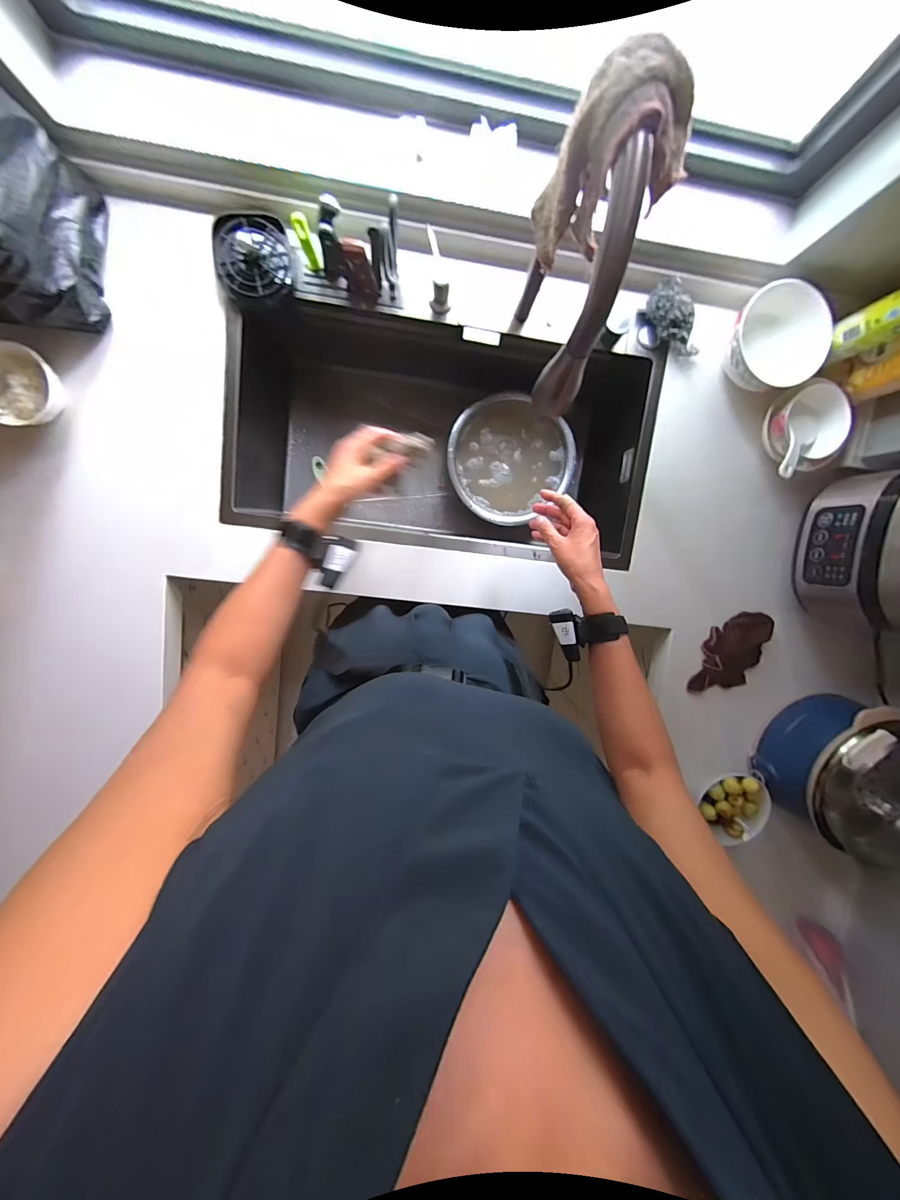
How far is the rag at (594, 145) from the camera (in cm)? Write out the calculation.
Edges: (651, 32), (548, 270)
Physical size ≈ 22.5 cm
Apparent size = √((651 - 548)² + (270 - 32)²) = 259 px
Focal length ≈ 380 px
Distance from the camera = focal length × physical size / apparent size = 380 × 22.5 / 259 = 33.0 cm
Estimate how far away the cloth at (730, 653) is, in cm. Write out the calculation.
Edges: (742, 612), (702, 694)
Physical size ≈ 18.0 cm
Apparent size = √((742 - 702)² + (694 - 612)²) = 91 px
Distance from the camera = focal length × physical size / apparent size = 380 × 18.0 / 91 = 75.2 cm
